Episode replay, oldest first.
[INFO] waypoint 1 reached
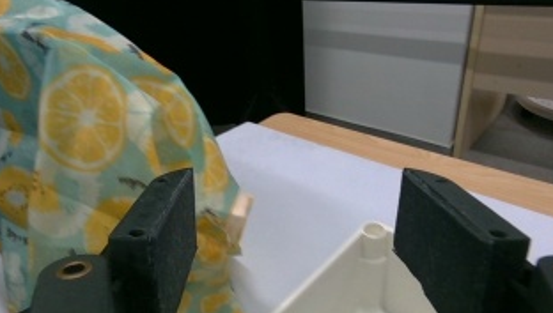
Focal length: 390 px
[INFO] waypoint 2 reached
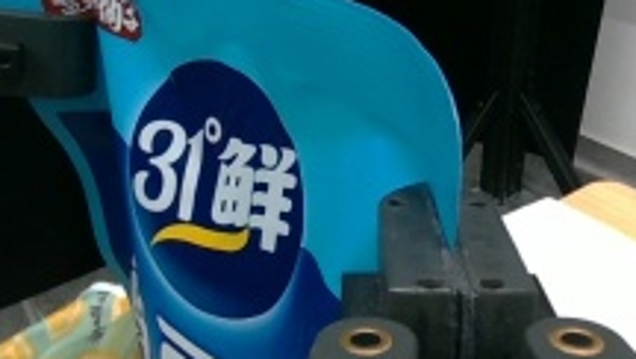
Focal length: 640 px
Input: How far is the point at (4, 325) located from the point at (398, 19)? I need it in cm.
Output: Roughly 107.6 centimeters.
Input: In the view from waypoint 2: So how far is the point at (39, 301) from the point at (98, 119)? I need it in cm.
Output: roughly 128.7 centimeters
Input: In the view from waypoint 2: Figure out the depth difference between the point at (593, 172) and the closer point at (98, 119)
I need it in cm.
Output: Depth difference is 148.5 centimeters.
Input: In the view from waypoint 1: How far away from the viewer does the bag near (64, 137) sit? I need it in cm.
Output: Its depth is about 21.7 centimeters.
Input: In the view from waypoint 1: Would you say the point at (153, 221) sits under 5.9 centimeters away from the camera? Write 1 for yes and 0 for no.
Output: 0
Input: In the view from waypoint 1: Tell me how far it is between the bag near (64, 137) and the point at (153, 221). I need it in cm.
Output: The distance is about 17.4 centimeters.
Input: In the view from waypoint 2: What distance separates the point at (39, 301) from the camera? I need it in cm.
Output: 136.2 centimeters, roughly.
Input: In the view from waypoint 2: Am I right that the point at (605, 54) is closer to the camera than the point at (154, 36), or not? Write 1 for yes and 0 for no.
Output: 0
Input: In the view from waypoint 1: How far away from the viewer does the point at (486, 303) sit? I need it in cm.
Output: I'd estimate 7.4 centimeters.
